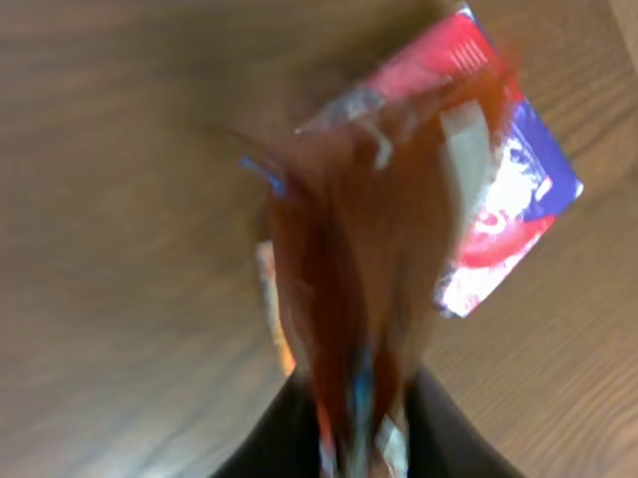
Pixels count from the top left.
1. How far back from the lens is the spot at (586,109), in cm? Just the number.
32.8
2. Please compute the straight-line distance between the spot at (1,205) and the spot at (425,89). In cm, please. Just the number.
22.8
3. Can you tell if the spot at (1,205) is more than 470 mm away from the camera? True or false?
false
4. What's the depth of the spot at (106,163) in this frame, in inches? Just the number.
9.4
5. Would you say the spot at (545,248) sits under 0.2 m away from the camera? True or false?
false
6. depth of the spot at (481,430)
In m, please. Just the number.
0.291
